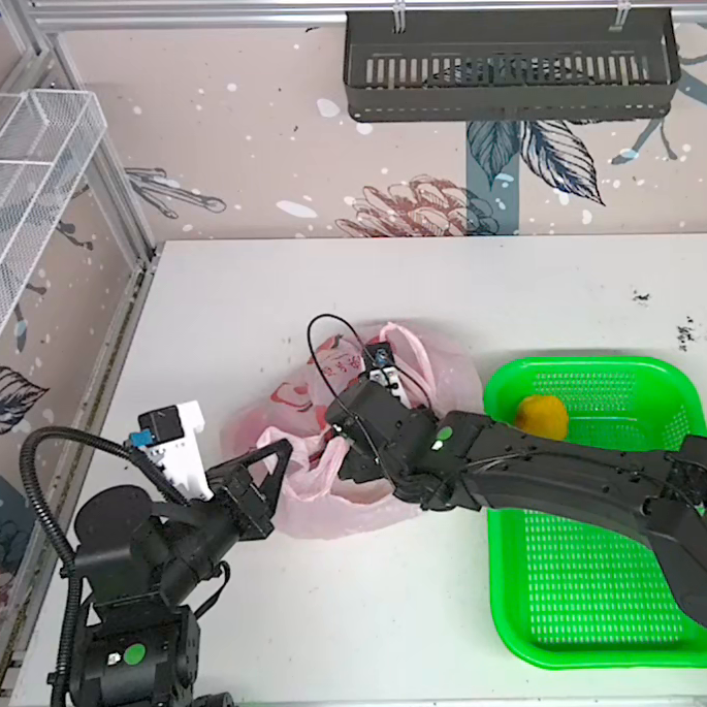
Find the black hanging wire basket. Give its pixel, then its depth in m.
(400, 65), 0.974 m
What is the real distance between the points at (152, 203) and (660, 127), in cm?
82.7
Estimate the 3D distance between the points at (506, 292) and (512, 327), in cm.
7.8
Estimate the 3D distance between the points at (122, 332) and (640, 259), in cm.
84.7
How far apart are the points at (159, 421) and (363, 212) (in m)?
0.657
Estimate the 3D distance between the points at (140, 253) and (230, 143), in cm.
28.0
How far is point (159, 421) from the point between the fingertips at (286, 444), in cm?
13.6
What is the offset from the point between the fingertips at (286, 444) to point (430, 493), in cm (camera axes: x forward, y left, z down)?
-9.8, -15.0, 2.6
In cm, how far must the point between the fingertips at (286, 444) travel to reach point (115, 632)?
22.6
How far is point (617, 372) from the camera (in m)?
0.977
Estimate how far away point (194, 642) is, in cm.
59.9
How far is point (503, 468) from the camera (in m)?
0.627
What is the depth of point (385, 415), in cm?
70.4
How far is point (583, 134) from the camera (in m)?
1.154
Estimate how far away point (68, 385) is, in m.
1.095
